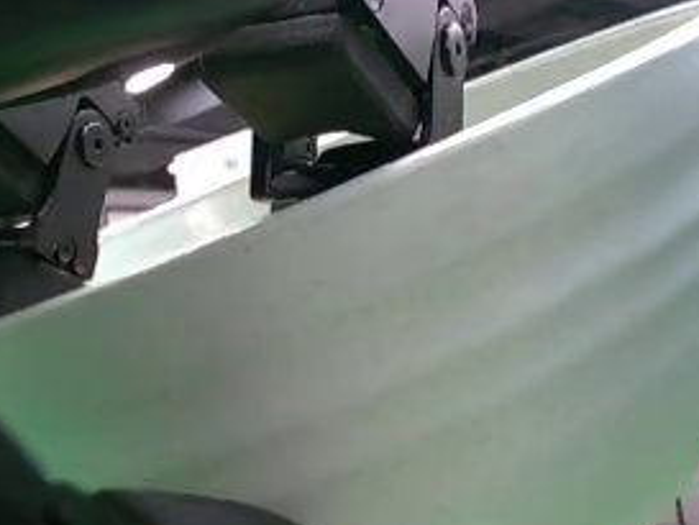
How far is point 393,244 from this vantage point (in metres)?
0.109

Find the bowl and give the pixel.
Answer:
(487, 434)

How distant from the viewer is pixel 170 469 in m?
0.111

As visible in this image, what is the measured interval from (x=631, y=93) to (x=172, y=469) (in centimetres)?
7.2

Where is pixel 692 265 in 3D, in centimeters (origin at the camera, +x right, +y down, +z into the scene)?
(4.7, 0.0, 13.8)

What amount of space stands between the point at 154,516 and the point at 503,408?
46mm

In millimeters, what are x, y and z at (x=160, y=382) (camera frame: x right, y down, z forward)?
(-21, 13, 108)

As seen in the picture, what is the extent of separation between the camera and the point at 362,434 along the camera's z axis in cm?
11.3

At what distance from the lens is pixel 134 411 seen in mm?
110

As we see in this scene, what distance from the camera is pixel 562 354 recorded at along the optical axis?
0.408 feet

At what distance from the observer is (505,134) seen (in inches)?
4.49

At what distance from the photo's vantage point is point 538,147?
0.118m

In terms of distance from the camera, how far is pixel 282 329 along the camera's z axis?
10.7 cm
